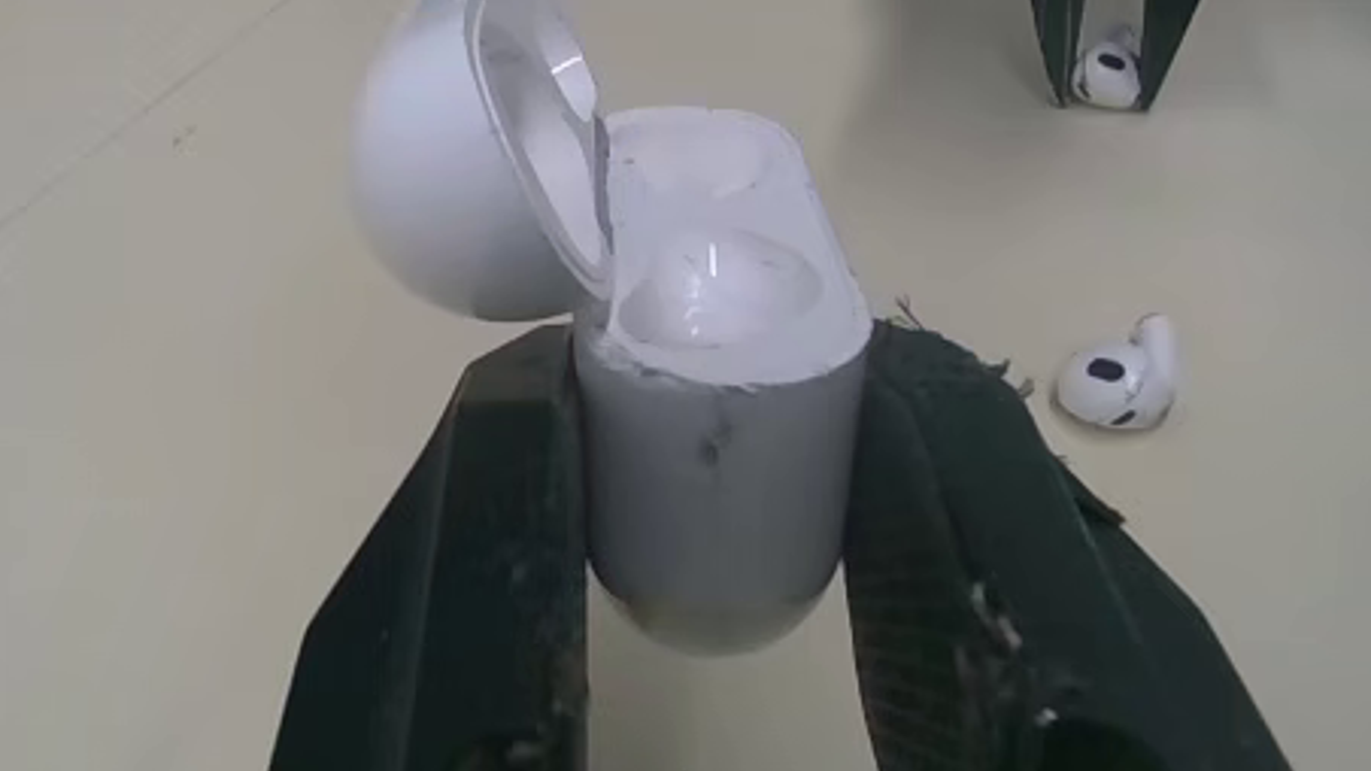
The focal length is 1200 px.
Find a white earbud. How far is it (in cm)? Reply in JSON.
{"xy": [1117, 383], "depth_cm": 19.7}
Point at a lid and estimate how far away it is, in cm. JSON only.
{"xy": [477, 132], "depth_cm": 8.0}
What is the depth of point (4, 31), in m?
0.42
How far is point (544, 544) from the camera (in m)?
0.07
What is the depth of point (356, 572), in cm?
6.9
